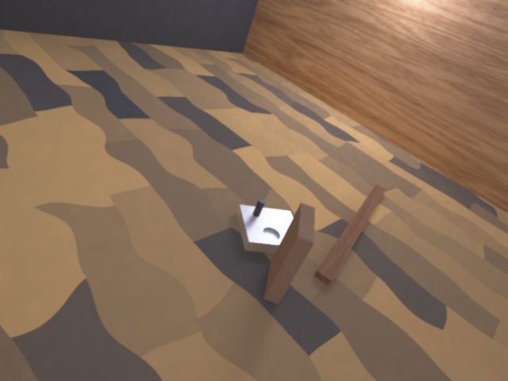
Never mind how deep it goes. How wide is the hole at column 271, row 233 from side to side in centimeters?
approximately 2.2 centimeters

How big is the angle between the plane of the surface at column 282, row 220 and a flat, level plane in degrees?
approximately 0 degrees

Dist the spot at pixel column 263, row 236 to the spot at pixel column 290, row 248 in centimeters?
approximately 9.3 centimeters

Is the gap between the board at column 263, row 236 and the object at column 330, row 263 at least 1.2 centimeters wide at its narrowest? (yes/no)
yes

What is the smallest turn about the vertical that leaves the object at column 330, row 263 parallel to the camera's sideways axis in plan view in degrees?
approximately 58 degrees

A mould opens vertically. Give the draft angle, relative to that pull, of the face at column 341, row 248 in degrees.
approximately 90 degrees

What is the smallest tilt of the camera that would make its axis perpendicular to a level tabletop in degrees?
approximately 58 degrees

